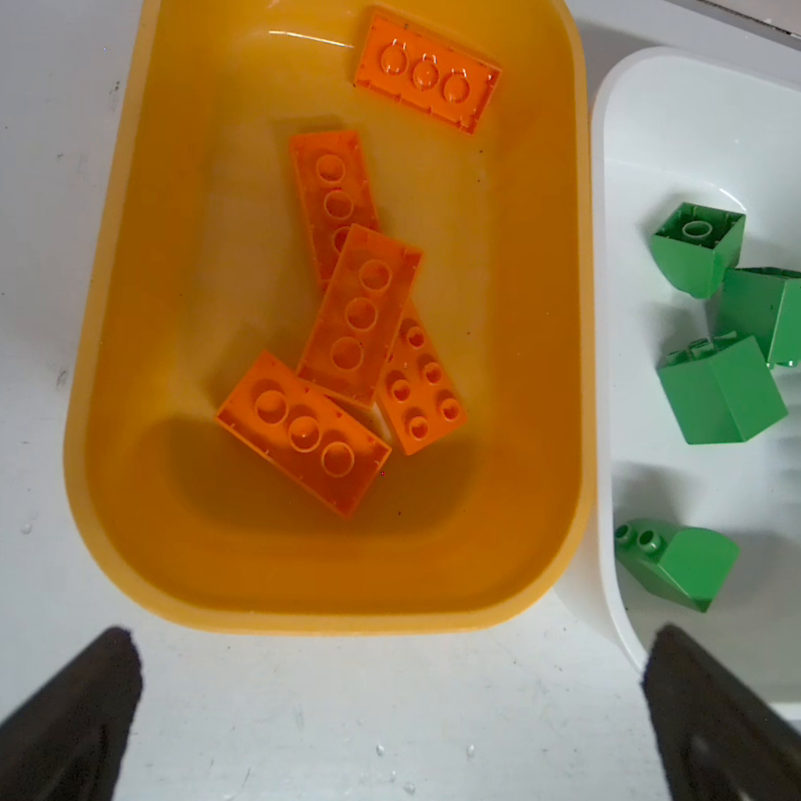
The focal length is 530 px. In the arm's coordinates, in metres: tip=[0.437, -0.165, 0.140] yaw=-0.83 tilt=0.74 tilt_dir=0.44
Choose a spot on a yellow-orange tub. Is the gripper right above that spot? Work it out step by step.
Yellow-orange tub: pixel (95, 379)
Going straight down, the gripper lands at: (316, 575)
Gap right in the picture: about -0.067 m
Gap up in the picture: about 0.054 m
Picture right, in the arm's axes = (cos(yaw), sin(yaw)) = (cos(-0.83), sin(-0.83)) = (0.675, -0.738)
Picture up, in the arm's axes = (-sin(yaw), cos(yaw)) = (0.738, 0.675)
Move = gap right * picture right + gap up * picture up = -0.067 * (0.675, -0.738) + 0.054 * (0.738, 0.675) = (-0.005, 0.086) m
Target = tip + move = (0.437, -0.165) + (-0.005, 0.086) = (0.432, -0.079) m
Distance to move = sqrt((-0.005)^2 + 0.086^2) = 0.086 m
Lined up (within 0.02 m)? 0.086 >= 0.02, so no
